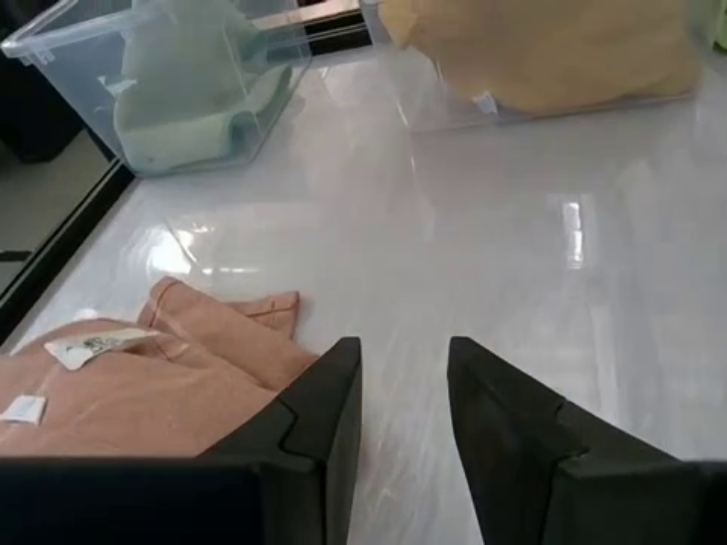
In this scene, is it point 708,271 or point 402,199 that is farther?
point 402,199

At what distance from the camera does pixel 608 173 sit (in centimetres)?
30.9

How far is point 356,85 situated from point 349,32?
10.3cm

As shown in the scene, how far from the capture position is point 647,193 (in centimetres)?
28.8

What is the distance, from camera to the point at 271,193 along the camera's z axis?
40.9 centimetres

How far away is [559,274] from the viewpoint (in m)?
0.27

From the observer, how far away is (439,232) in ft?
1.04

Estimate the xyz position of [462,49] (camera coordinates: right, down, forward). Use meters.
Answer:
(0.070, -0.157, 0.344)

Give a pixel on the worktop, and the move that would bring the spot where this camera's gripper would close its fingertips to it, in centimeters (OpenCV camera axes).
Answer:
(589,303), offset (10.6, -0.4, 14.2)

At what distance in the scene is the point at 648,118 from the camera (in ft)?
1.08

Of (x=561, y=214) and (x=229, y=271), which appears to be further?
(x=229, y=271)

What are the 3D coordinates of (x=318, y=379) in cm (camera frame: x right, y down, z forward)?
(-0.7, 1.8, 8.1)

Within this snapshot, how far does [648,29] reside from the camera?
0.31 meters

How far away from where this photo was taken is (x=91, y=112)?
0.43 m

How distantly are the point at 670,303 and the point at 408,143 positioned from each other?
9.09 inches

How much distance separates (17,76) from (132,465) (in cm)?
383.2

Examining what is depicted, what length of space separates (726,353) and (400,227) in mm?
192

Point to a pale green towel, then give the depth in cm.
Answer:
(187,91), 40.7 cm

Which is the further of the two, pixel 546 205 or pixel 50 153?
pixel 50 153
